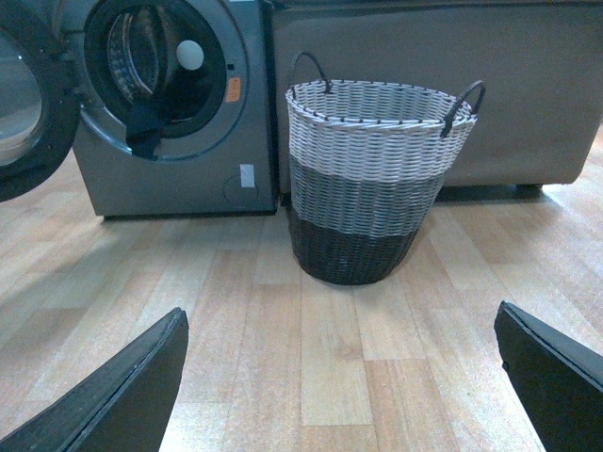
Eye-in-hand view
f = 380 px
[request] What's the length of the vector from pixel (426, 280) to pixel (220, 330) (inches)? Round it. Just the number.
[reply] 21
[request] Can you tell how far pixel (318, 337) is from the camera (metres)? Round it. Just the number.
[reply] 0.81
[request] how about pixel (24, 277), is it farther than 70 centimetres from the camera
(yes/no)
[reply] Yes
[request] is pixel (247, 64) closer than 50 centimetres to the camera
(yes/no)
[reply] No
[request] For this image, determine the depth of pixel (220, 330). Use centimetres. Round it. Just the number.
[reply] 83
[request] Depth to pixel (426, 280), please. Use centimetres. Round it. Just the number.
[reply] 96
